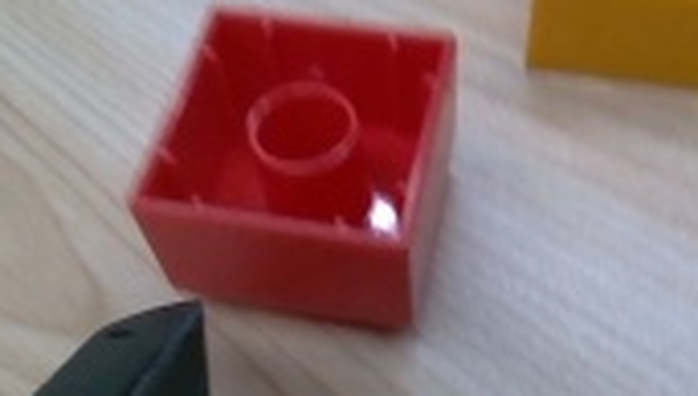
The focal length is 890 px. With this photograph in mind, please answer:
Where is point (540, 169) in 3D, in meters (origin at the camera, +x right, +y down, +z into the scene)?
(0.028, -0.004, 0.127)

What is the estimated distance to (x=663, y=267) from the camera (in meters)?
0.116

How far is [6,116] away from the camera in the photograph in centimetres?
14.1

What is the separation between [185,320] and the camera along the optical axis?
0.284 feet

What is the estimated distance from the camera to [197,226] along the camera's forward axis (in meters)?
0.103

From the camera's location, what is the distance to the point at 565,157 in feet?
0.419

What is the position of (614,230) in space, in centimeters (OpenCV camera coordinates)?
(3.7, 0.4, 12.0)

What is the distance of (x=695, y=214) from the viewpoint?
120mm

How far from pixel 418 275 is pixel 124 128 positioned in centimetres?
5.5

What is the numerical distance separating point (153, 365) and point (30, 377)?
0.046 meters

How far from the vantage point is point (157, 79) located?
0.469 ft

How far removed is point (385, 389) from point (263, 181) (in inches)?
1.17

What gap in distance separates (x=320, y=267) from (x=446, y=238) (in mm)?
25

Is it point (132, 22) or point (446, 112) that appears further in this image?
point (132, 22)

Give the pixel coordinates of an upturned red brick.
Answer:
(300, 165)

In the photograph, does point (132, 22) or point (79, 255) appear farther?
point (132, 22)

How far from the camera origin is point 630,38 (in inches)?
5.02

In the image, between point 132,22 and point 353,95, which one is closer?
point 353,95
